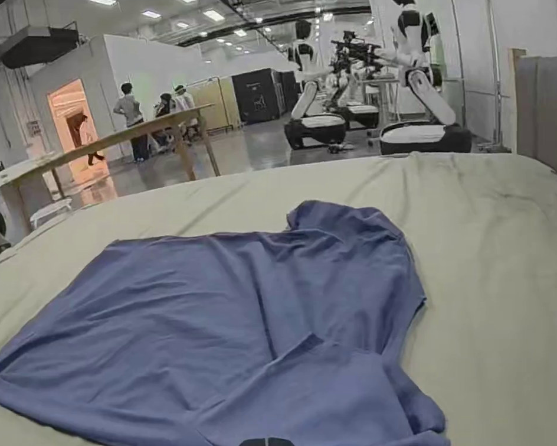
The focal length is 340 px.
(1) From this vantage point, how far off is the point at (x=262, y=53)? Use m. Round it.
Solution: About 7.67 metres.
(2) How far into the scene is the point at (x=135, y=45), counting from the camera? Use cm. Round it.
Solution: About 693 centimetres.
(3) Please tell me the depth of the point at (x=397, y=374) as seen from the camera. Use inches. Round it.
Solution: About 10 inches.
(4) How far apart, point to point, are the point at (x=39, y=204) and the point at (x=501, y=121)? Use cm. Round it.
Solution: About 434 centimetres.
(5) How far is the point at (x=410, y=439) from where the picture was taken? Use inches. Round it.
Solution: About 8 inches.
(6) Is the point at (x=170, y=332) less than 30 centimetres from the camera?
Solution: No.
